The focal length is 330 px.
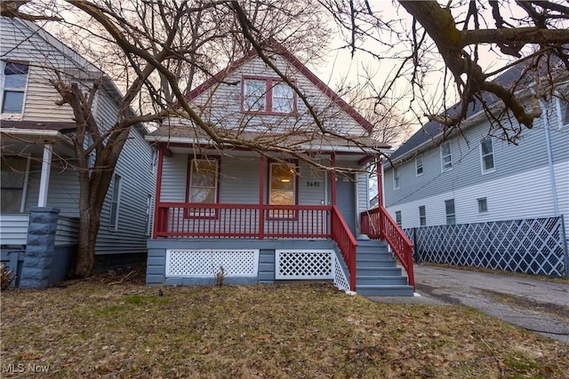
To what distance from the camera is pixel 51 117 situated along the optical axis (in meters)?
8.51

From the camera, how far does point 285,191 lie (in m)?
9.45

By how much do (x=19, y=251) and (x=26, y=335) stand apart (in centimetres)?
383

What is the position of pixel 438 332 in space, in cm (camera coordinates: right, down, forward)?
(186, 173, 403)

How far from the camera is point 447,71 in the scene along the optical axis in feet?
12.2

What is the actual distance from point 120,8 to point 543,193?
12103mm

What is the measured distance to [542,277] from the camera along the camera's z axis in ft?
30.2

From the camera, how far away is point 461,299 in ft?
19.8

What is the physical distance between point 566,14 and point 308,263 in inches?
238

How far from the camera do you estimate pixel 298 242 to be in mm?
7586

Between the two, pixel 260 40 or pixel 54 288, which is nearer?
pixel 260 40

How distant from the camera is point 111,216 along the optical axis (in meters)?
10.6

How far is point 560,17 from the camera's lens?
9.27 ft

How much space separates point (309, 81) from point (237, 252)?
535cm

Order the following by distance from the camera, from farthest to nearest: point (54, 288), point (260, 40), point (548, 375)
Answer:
point (54, 288) → point (260, 40) → point (548, 375)

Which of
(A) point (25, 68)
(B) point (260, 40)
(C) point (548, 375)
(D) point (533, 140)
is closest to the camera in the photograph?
(C) point (548, 375)

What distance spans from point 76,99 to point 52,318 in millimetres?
5033

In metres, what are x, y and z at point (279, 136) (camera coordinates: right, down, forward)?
(-0.07, -0.81, 5.06)

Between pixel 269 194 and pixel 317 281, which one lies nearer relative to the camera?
pixel 317 281

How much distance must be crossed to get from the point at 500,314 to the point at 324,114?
14.1 feet

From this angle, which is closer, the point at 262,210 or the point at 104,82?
the point at 262,210

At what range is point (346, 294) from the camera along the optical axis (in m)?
6.22

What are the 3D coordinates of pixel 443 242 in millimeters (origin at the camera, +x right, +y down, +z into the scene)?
(6512, 2189, 13727)
